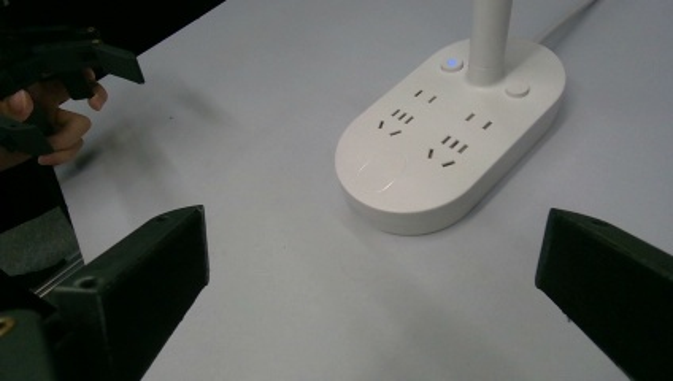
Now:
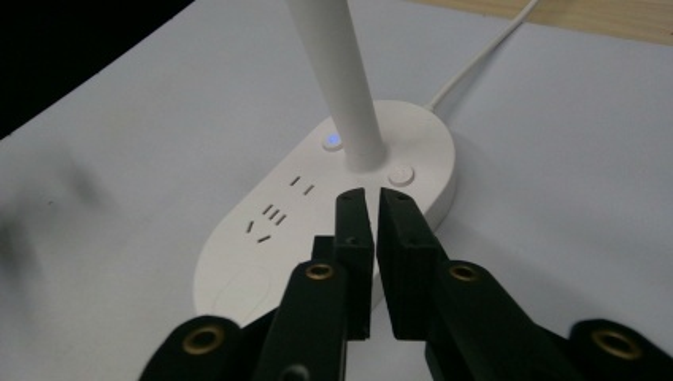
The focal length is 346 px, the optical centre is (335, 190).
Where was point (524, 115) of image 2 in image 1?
[622, 56]
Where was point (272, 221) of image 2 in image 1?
[401, 121]
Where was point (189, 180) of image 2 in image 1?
[302, 102]
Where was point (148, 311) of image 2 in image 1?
[276, 196]
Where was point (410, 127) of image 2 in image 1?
[522, 55]
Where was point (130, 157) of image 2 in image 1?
[242, 84]
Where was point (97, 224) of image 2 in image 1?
[218, 134]
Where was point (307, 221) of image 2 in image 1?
[433, 121]
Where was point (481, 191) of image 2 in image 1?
[581, 114]
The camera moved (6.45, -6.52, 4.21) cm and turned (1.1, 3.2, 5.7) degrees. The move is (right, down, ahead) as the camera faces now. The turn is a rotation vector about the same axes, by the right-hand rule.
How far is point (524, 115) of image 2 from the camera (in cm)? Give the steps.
In image 1: (622, 56)
Lens distortion: small
Corrected for the turn = (622, 56) rotated by (-1.1, -3.2, -5.7) degrees = (575, 44)
Parallax in y = 44 − 115 = -71 px
Pixels from centre = 44 − 190 = -146 px
Depth = (focal length × move down − pixels from centre × move ahead) / parallax = (346 × (-6.52) − (-146) × 4.21) / (-71) = (-2255.92 − (-614.66)) / (-71) = -1641.26 / (-71) = 23.1 cm
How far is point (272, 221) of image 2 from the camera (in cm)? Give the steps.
In image 1: (401, 121)
Lens distortion: small
Corrected for the turn = (401, 121) rotated by (-1.1, -3.2, -5.7) degrees = (374, 123)
Parallax in x = 374 − 272 = 102 px
Pixels from centre = 374 − 335 = 39 px
Depth = (focal length × move right − pixels from centre × move ahead) / parallax = (346 × 6.45 − 39 × 4.21) / 102 = (2231.7 − 164.19) / 102 = 2067.51 / 102 = 20.3 cm
